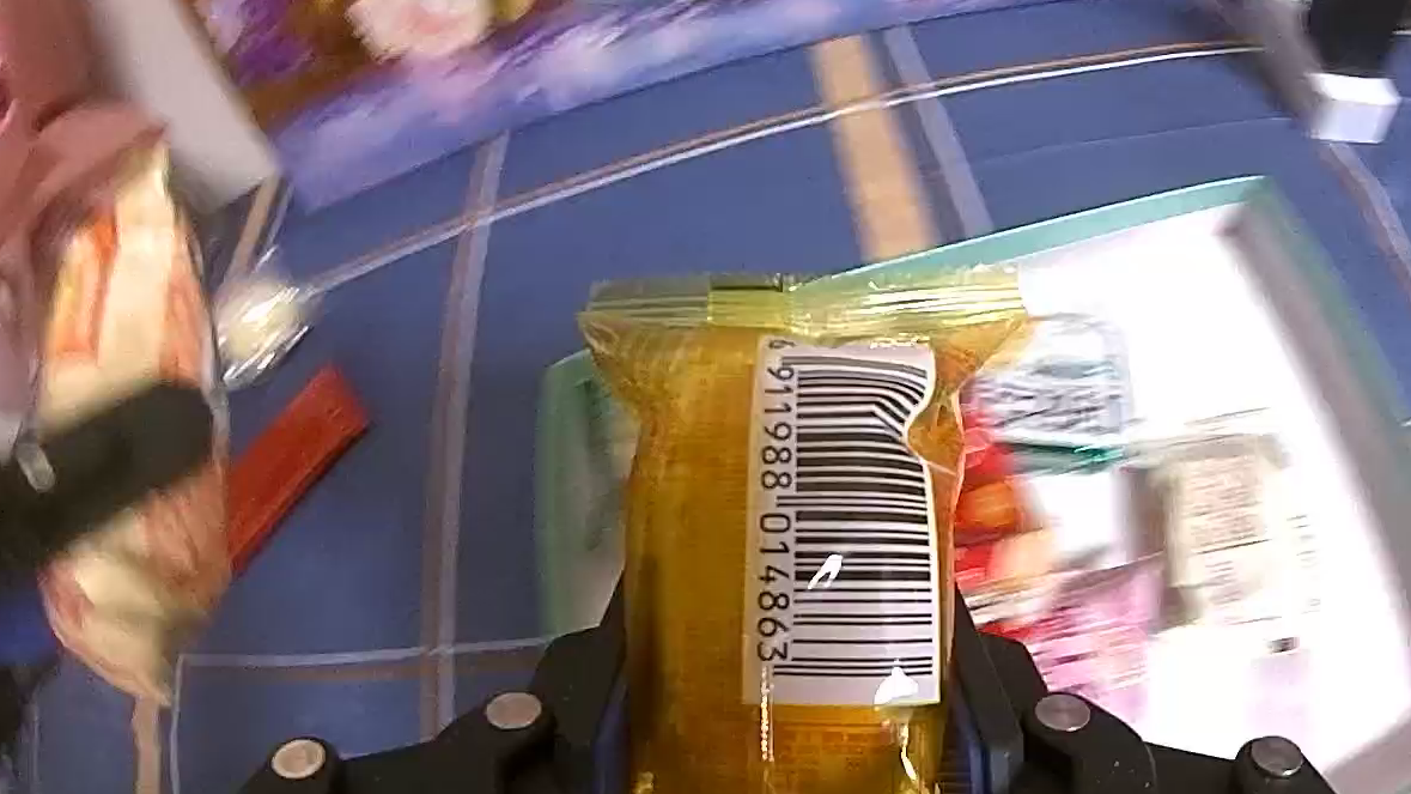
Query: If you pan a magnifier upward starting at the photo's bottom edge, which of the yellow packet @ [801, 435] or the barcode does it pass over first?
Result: The barcode
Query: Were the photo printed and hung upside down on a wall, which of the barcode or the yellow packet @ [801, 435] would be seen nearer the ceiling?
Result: The barcode
